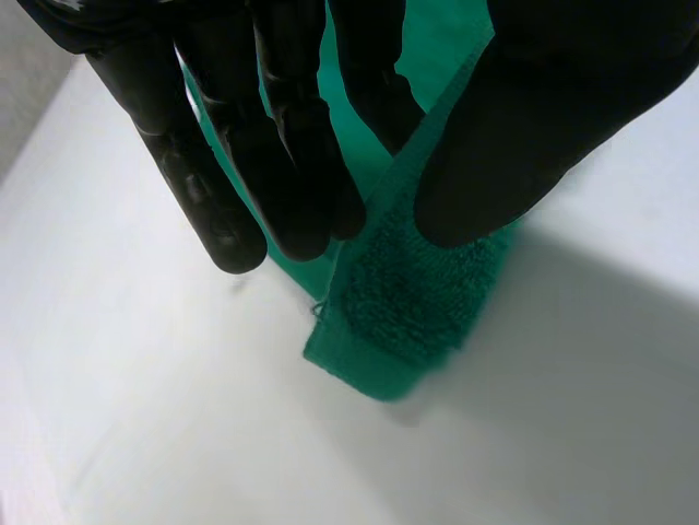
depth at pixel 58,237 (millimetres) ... 441
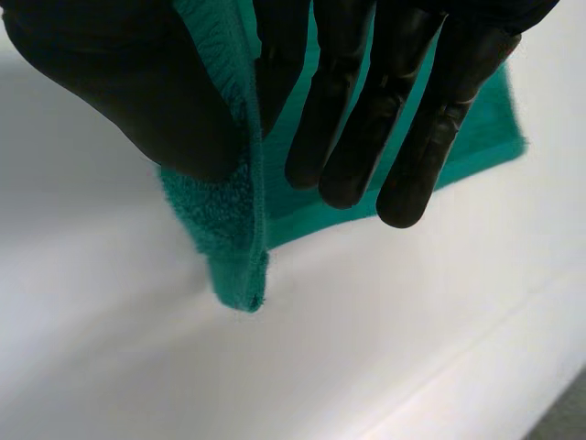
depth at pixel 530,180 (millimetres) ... 346
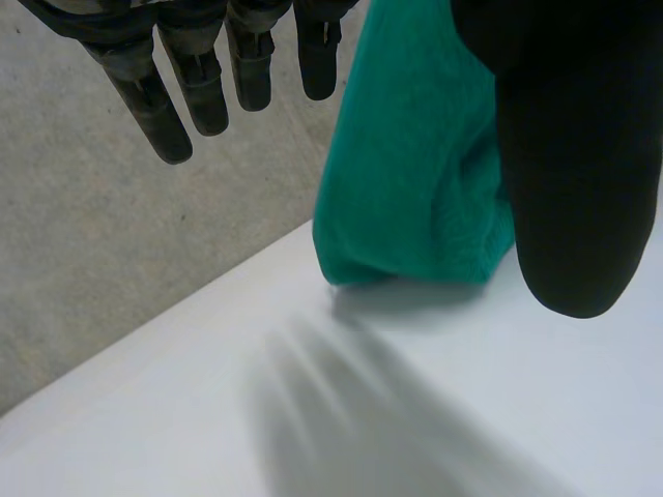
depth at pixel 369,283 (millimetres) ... 392
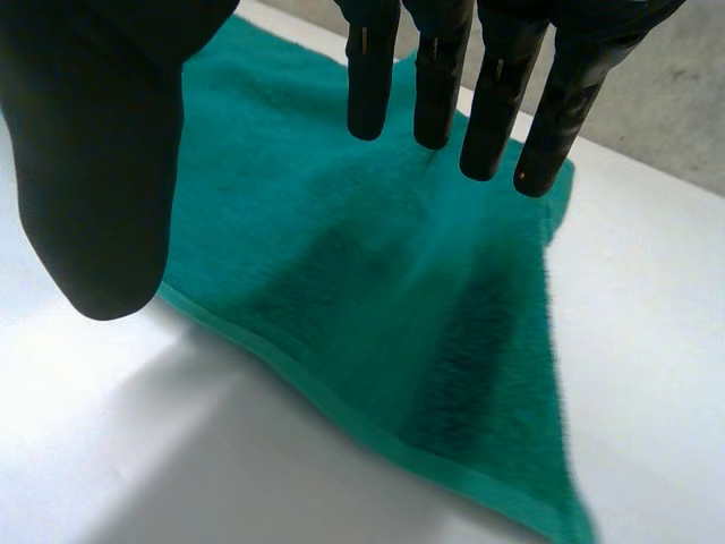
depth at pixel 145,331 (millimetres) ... 264
